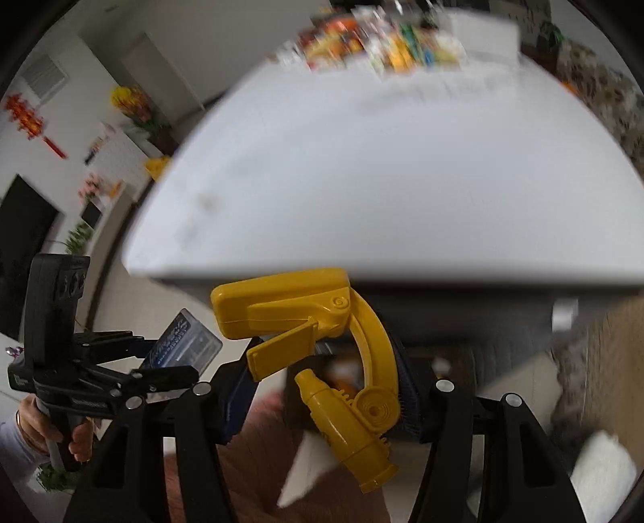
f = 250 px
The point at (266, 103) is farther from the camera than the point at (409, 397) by 28.5 cm.
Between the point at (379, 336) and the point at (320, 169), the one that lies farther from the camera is the point at (320, 169).
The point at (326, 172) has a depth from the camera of 22.0 cm.
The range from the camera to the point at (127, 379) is 10.9 cm.
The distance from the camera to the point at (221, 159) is 30.9 cm.
